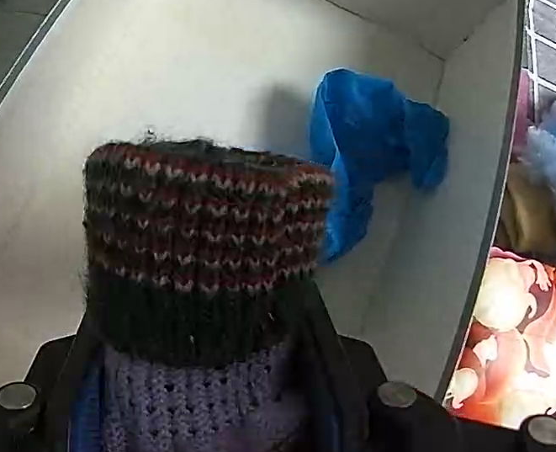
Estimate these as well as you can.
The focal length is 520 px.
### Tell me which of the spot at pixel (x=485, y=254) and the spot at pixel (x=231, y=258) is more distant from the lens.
spot at pixel (x=485, y=254)

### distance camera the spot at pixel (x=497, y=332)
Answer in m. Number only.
0.23

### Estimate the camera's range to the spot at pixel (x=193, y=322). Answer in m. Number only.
0.08

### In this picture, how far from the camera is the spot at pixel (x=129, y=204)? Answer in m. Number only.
0.08

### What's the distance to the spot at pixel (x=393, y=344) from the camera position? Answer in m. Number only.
0.24

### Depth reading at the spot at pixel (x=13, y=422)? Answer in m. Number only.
0.07

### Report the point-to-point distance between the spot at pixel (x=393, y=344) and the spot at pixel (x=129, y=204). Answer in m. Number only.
0.19

